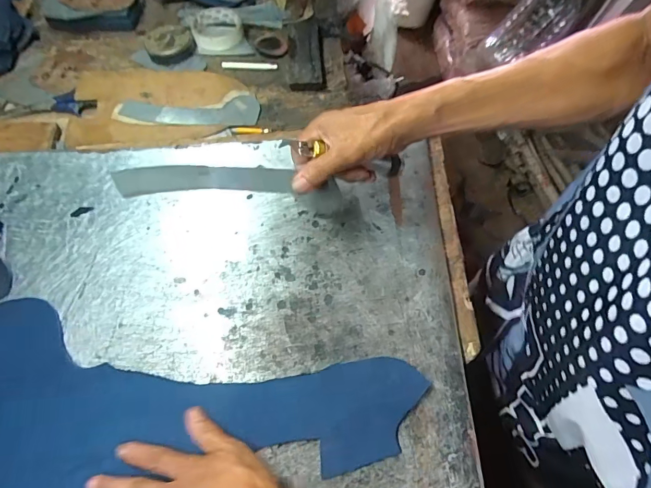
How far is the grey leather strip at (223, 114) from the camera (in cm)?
62.7
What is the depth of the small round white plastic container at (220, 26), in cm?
71.0
